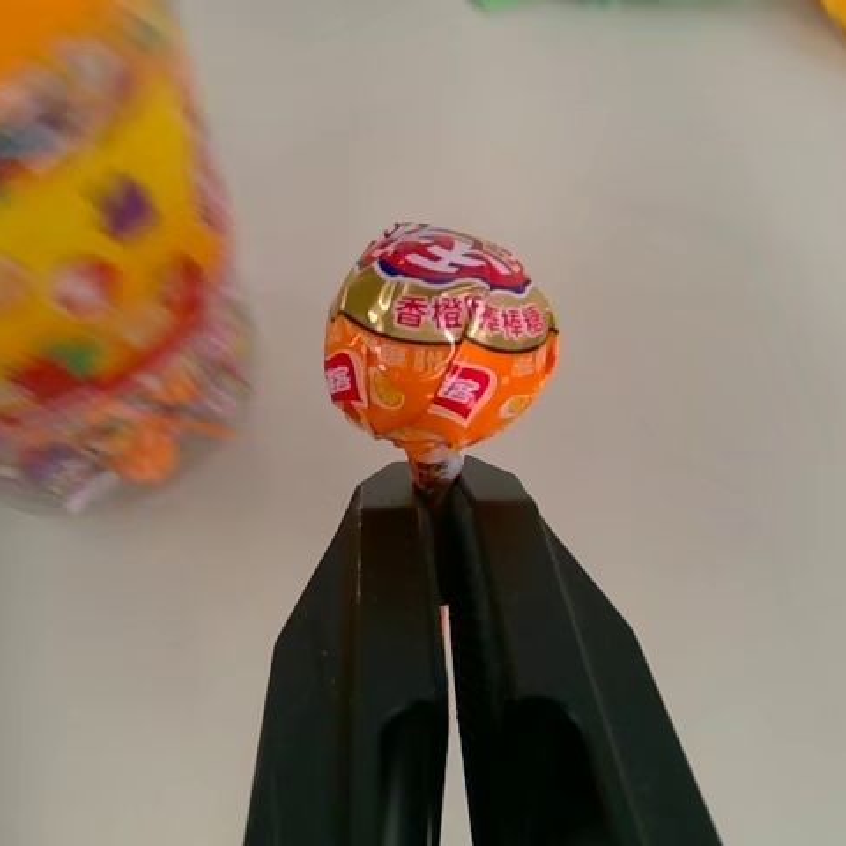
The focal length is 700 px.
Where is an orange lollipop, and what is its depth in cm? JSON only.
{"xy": [441, 339], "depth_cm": 7.9}
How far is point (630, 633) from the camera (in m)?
0.066
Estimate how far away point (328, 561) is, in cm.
7.6
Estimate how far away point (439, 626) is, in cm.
6.5
